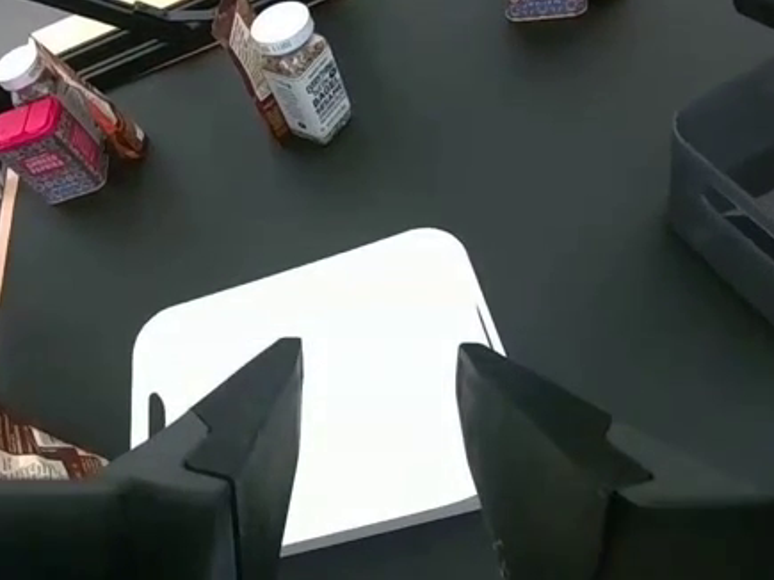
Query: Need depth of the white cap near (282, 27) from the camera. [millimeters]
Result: 412 millimeters.
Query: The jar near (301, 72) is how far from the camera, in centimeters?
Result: 42.6 centimeters.
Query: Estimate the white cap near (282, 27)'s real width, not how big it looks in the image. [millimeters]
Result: 45 millimeters.
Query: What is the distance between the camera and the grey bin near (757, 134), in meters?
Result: 0.343 meters.
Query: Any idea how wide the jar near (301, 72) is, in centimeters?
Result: 5.3 centimeters.
